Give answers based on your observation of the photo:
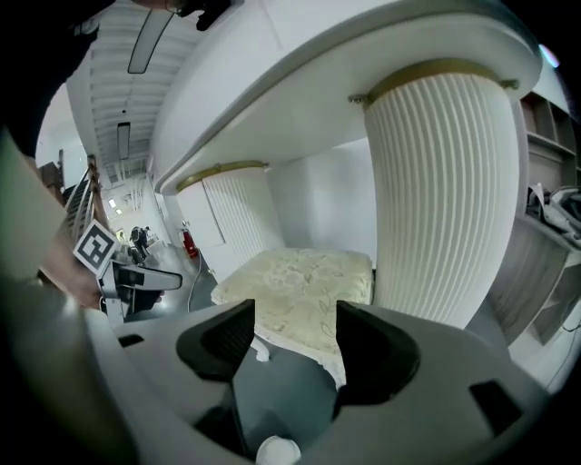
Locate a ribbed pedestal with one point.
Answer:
(444, 191)

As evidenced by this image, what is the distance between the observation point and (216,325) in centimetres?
5.4

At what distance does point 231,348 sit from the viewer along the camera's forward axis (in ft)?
0.19

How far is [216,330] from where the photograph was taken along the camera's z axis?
5.3cm

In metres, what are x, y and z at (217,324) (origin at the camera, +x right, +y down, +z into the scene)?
(-0.036, 0.045, 0.054)

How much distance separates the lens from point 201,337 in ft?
0.14

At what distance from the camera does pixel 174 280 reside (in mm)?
184

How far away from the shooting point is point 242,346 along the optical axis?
7.0 cm

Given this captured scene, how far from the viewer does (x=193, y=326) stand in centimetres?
5.0

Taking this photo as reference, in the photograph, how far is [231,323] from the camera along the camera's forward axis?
0.06 m

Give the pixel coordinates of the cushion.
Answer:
[299,281]
